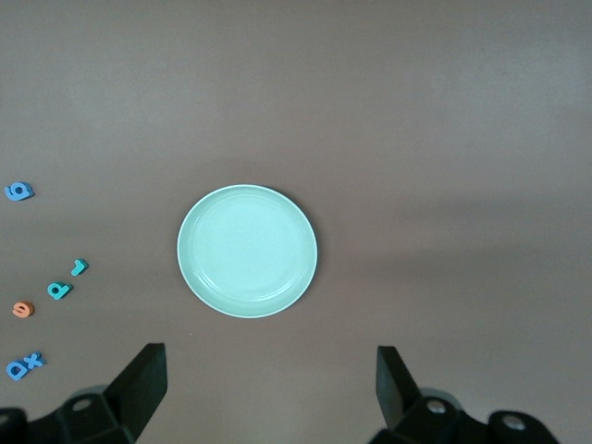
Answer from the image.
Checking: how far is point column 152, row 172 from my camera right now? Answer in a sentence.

The estimated depth of point column 152, row 172 from the camera is 50.9cm.

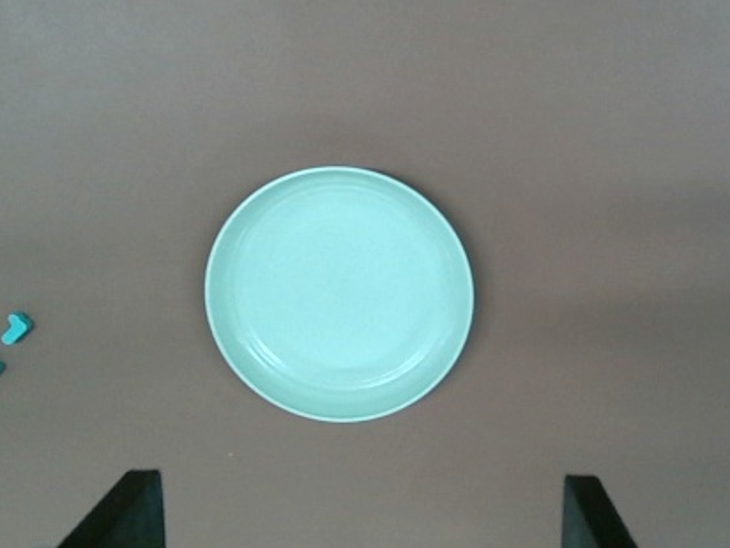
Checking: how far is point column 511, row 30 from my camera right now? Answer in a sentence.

The estimated depth of point column 511, row 30 from the camera is 47.0cm.

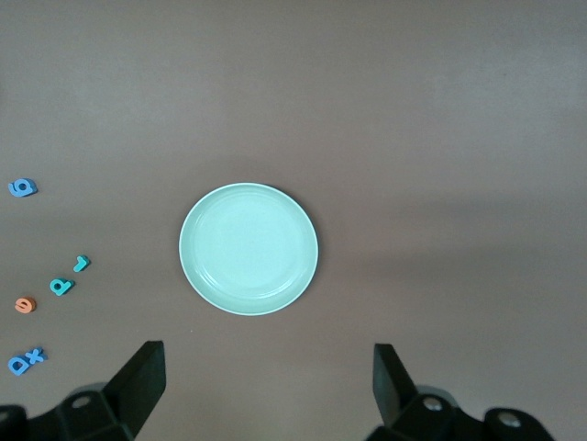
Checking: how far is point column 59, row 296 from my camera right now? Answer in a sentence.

The estimated depth of point column 59, row 296 from the camera is 56.0cm.

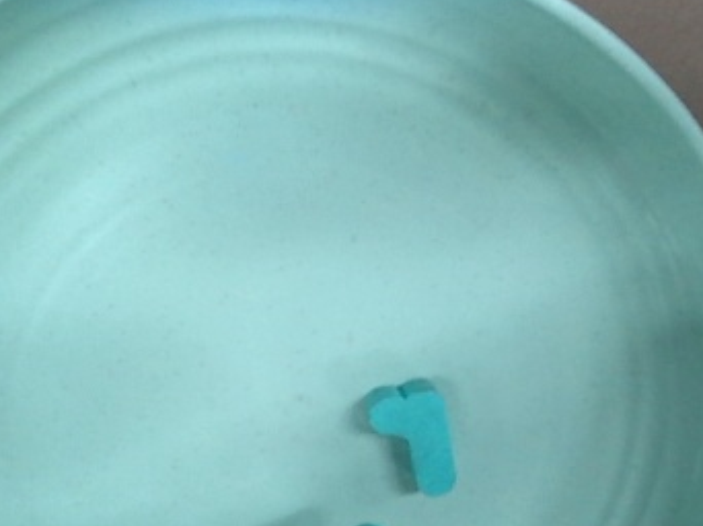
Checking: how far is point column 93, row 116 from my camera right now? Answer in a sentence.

The estimated depth of point column 93, row 116 from the camera is 15.2cm.

